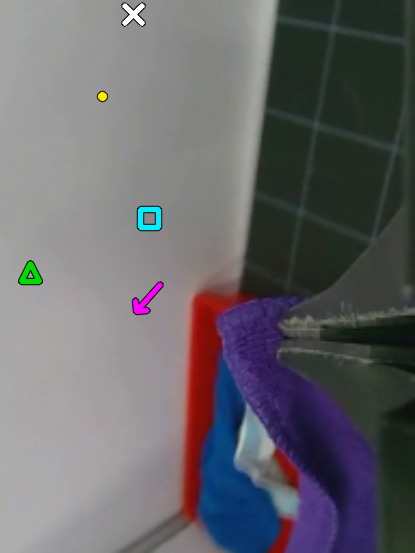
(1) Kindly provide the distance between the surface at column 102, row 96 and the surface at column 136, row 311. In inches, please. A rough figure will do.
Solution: 11
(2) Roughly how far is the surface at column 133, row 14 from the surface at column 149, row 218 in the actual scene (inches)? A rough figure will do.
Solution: 9
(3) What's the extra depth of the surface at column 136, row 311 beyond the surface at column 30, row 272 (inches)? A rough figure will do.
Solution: 5
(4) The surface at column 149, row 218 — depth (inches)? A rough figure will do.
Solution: 29
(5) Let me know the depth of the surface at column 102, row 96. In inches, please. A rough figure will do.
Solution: 24
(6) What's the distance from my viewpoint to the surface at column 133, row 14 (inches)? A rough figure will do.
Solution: 24
